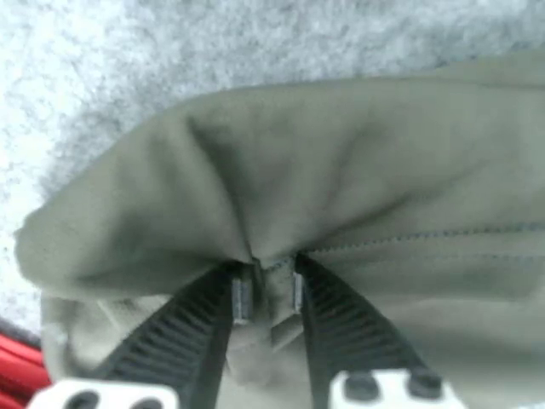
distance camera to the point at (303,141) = 9.9 cm.
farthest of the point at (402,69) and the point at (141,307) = The point at (141,307).
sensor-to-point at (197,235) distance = 11.4 cm.
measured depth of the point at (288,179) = 10.6 cm.
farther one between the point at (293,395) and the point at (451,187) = The point at (293,395).
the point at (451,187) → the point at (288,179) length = 4.6 cm.
